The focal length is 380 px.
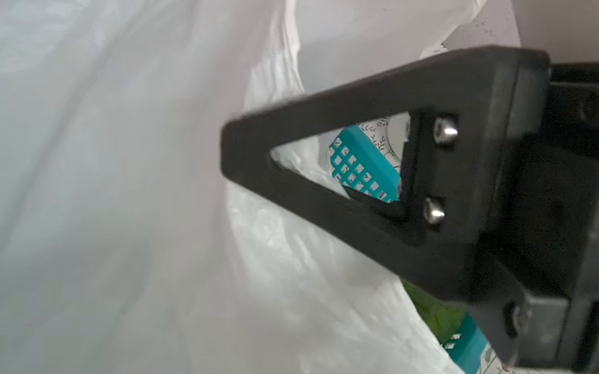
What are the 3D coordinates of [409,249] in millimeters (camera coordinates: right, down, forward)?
(31, 17, 104)

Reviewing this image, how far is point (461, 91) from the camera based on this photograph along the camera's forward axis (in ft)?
0.292

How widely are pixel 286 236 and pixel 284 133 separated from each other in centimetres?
4.4

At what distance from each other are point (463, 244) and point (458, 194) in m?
0.013

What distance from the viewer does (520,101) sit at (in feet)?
0.282

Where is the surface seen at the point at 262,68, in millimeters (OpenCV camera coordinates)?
(-12, -36, 126)

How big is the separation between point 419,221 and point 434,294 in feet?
0.063

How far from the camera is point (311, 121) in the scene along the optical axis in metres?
0.107

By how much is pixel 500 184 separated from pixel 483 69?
0.028 metres

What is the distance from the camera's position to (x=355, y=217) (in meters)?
0.110

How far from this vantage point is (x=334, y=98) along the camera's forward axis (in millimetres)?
104

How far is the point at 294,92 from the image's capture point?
0.409 feet

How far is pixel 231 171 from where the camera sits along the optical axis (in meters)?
0.116

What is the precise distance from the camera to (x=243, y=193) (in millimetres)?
135

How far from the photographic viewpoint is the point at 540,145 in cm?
8.5

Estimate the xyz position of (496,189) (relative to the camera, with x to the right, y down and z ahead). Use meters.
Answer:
(0.050, 0.001, 0.092)
